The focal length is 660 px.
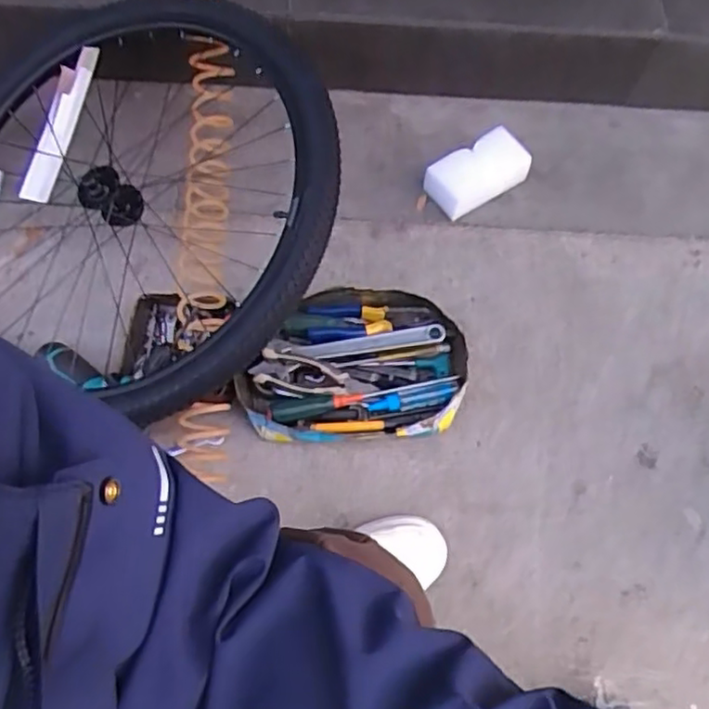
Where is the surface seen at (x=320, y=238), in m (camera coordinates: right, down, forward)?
(-0.042, -0.144, 0.815)

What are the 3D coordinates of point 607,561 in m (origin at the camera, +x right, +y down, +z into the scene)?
(0.343, 0.281, 0.893)

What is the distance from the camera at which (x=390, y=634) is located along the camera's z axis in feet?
0.99

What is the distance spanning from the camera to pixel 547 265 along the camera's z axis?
103.4 cm

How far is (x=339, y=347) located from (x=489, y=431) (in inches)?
9.86

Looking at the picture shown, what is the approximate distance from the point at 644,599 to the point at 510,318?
428 mm

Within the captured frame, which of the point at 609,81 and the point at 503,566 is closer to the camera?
the point at 503,566

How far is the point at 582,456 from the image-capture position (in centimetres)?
93.6

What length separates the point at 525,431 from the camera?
3.132ft

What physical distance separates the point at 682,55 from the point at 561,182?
265 mm

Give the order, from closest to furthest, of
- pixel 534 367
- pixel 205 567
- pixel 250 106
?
pixel 205 567
pixel 534 367
pixel 250 106

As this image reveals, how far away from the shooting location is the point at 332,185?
82.1cm

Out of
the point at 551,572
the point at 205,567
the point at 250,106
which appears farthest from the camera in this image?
the point at 250,106

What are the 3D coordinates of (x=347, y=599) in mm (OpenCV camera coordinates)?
(-3, 117, 315)

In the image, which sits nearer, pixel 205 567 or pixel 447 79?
pixel 205 567

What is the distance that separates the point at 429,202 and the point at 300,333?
325 millimetres

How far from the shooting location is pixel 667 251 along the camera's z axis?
1.05 metres

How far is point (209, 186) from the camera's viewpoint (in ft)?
3.38

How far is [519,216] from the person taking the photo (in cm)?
105.3

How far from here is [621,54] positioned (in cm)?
105.5

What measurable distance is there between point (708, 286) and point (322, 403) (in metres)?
0.63

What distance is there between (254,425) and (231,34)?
55.2 cm

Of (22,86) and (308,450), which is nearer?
(308,450)
